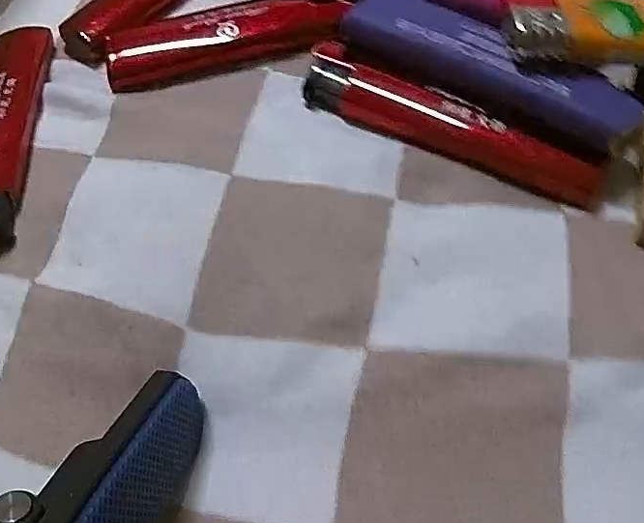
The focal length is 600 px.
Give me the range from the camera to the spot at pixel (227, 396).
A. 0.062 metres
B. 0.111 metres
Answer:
B. 0.111 metres
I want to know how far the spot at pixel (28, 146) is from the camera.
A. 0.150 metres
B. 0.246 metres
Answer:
A. 0.150 metres
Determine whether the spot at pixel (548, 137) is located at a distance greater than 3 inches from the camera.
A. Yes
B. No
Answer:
A. Yes
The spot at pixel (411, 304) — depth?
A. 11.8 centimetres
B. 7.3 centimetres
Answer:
A. 11.8 centimetres
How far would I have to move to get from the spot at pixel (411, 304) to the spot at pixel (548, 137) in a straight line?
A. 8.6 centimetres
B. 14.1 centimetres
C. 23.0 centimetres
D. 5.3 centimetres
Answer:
D. 5.3 centimetres
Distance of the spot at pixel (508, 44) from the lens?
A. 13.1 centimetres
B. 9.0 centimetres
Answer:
A. 13.1 centimetres
